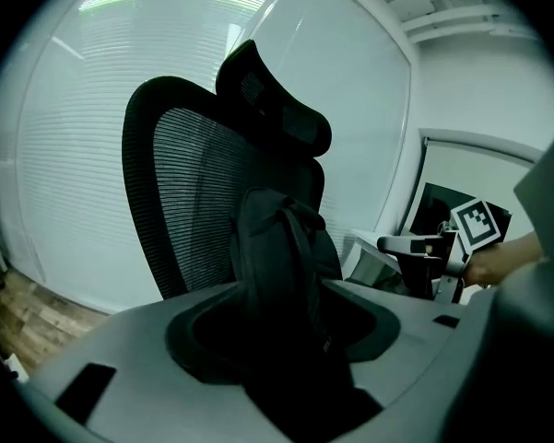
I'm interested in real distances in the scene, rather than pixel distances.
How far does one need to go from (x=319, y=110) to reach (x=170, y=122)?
611 millimetres

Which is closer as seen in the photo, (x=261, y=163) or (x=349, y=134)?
(x=261, y=163)

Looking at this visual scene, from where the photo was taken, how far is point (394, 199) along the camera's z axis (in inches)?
37.59

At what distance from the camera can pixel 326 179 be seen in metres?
0.646

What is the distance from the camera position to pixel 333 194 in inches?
27.52

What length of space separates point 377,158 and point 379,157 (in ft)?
0.082

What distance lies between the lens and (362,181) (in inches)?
29.56

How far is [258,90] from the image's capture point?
8.49 inches

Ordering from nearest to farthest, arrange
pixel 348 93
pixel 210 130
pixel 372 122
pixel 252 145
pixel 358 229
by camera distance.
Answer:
pixel 210 130 < pixel 252 145 < pixel 348 93 < pixel 372 122 < pixel 358 229

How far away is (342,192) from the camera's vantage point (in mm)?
718

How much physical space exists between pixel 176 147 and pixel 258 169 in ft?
0.621

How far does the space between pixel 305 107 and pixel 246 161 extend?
0.266 m

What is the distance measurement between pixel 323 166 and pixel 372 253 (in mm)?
559

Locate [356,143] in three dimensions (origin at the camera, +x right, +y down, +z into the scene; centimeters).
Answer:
(43.2, -43.0, 63.1)

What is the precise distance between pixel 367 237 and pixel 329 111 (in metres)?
0.725

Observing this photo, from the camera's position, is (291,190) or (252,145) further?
(291,190)

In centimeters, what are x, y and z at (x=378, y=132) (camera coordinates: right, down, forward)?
(63.6, -56.4, 65.6)

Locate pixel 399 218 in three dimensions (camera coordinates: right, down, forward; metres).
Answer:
(1.225, -0.017, 1.111)

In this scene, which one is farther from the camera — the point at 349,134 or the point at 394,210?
the point at 394,210

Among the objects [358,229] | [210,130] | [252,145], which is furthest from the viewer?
[358,229]

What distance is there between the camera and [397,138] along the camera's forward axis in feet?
2.437

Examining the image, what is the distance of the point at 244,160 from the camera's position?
277mm

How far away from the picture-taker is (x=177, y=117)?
5.62 inches
